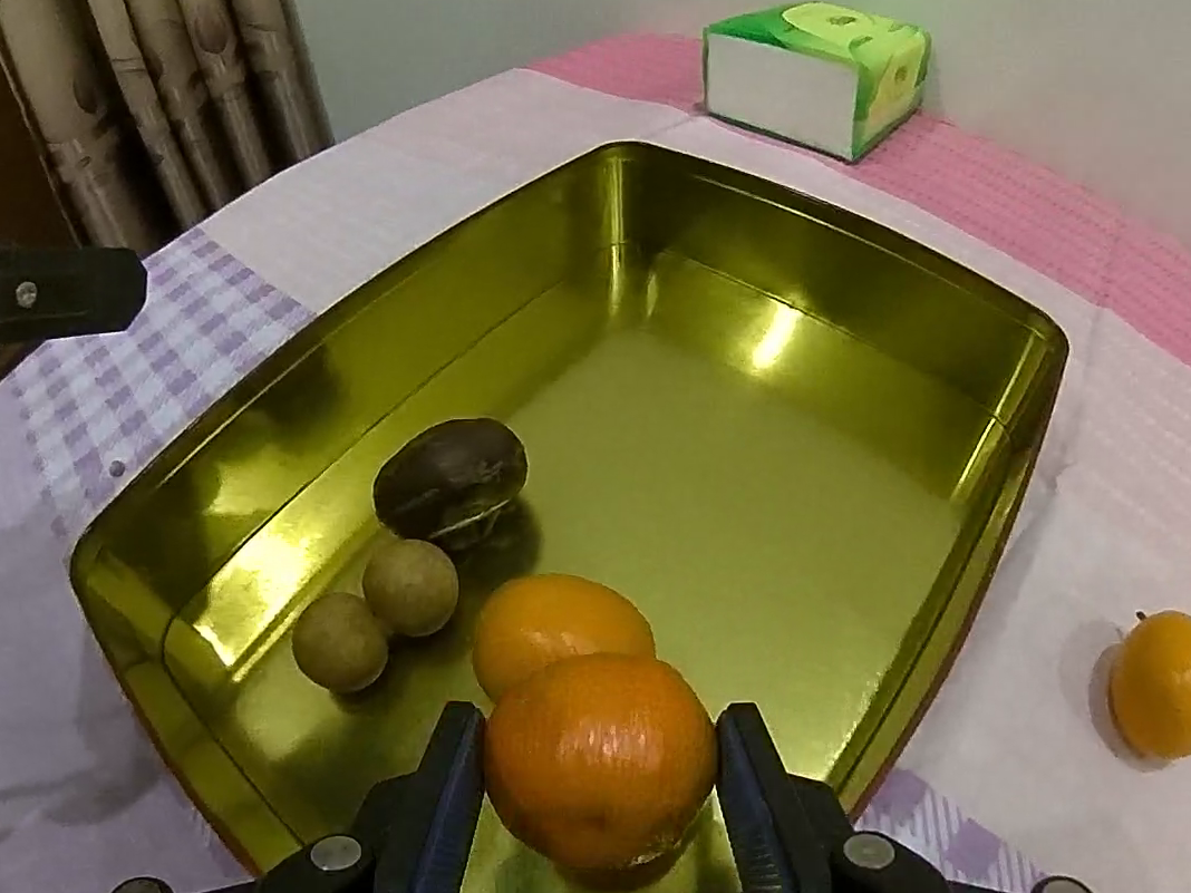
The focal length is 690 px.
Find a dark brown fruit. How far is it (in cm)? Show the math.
Location: (456, 476)
Edges: (404, 537), (497, 421)
Size in pixels = √((497 − 404)² + (537 − 421)²) = 149 px
Actual size ≈ 3.8 cm
Depth = focal length × actual size / size in pixels = 690 × 3.8 / 149 = 17.6 cm
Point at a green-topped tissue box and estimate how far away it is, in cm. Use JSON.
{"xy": [815, 74], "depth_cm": 27.6}
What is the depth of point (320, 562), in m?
0.187
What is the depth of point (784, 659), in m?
0.166
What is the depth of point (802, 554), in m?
0.181
